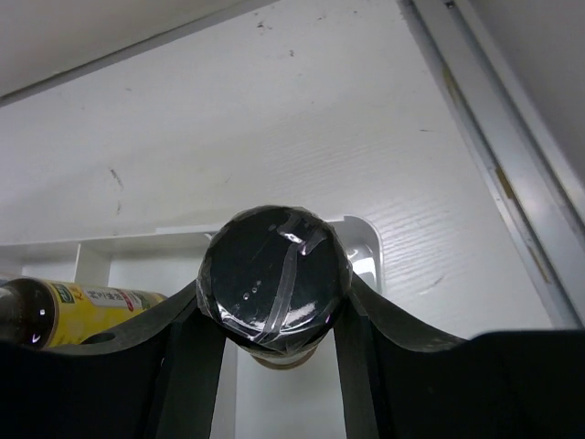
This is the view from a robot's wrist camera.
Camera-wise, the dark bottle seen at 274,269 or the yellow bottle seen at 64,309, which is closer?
the dark bottle
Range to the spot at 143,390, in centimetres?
6.3cm
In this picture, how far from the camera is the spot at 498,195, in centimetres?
23.3cm
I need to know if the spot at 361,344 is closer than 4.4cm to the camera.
no
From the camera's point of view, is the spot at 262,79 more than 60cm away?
no
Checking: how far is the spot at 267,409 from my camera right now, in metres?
0.214m
